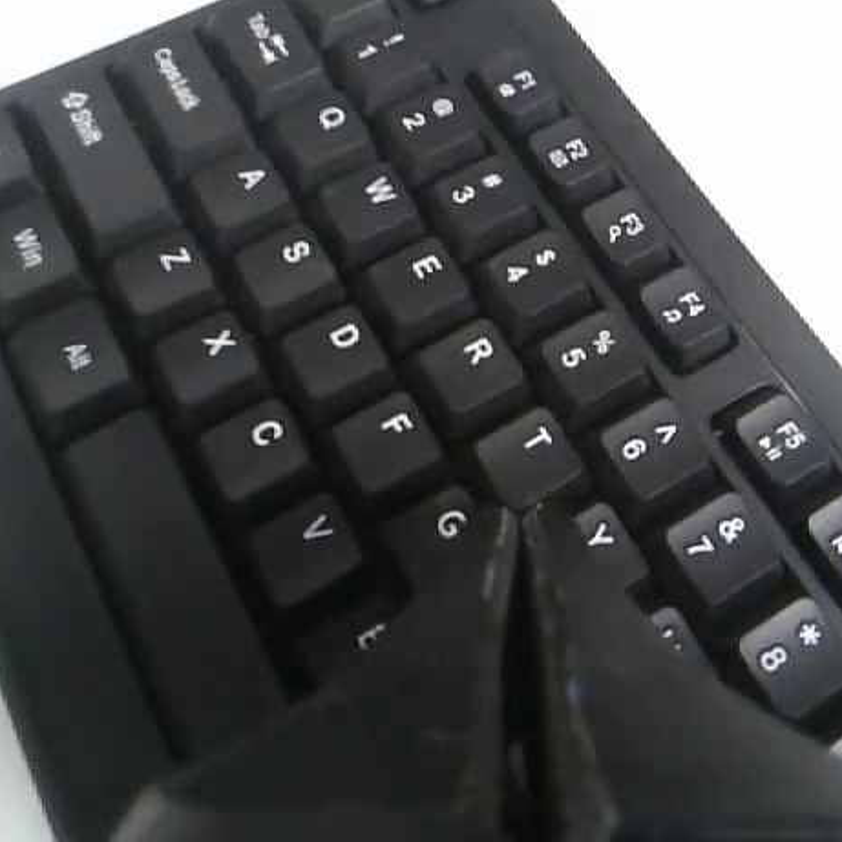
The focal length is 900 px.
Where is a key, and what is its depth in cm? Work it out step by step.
Pixel: (152, 548)
Edges: (116, 608), (219, 561)
Size in the image = √((219 − 116)² + (608 − 561)²) = 113 px
Actual size ≈ 1.7 cm
Distance = focal length × actual size ÷ size in the image = 900 × 1.7 ÷ 113 = 13.5 cm
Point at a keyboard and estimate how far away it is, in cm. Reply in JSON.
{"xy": [318, 267], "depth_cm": 16.1}
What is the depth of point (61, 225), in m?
0.16
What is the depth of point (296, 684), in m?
0.14
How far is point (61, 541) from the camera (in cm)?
14.6
